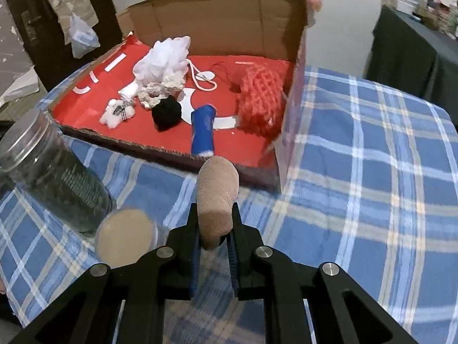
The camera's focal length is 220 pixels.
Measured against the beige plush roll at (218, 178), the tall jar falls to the left in the image.
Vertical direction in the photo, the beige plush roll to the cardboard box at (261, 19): up.
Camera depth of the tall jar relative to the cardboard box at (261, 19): closer.
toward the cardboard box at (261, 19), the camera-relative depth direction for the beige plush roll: farther
